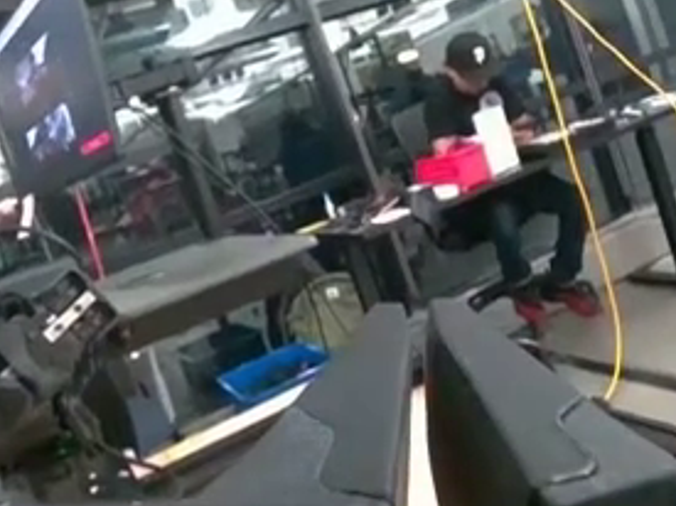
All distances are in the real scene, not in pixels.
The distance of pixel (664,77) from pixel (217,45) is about 277 centimetres.
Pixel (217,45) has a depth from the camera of 387 centimetres.
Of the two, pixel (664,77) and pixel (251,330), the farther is pixel (664,77).
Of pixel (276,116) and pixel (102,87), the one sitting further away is pixel (276,116).
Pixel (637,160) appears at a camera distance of 448 centimetres.
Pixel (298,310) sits 394 centimetres from the camera.
